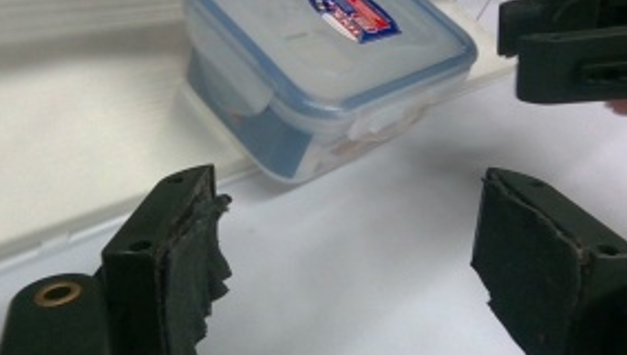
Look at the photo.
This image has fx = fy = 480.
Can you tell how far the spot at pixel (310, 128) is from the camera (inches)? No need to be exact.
7
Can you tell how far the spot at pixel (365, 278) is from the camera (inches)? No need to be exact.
8
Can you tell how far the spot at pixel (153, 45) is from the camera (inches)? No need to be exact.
9
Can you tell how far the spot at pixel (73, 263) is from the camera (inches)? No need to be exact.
7
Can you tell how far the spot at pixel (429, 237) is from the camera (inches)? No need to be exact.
9
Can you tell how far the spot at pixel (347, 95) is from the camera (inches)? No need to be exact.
7
